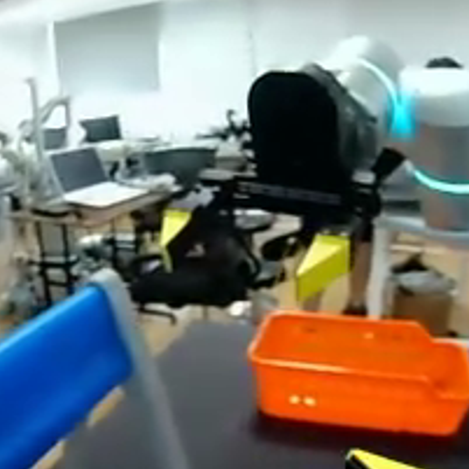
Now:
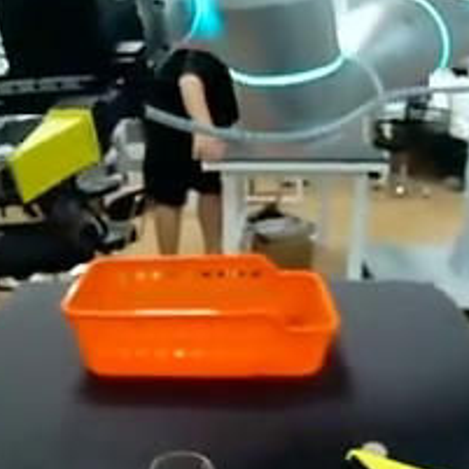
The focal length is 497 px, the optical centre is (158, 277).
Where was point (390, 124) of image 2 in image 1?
out of view
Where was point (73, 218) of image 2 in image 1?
[229, 254]
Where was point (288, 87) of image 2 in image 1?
[464, 195]
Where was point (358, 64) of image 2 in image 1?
out of view
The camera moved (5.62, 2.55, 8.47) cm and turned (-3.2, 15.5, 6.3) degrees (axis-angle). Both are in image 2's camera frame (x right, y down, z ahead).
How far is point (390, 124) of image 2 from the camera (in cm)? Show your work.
In image 1: out of view, so can't triangulate
Depth by eye: about 425.9 cm
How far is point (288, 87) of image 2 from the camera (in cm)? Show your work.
In image 1: (464, 195)
Lens distortion: too large to triangulate
Depth by eye: about 36.5 cm
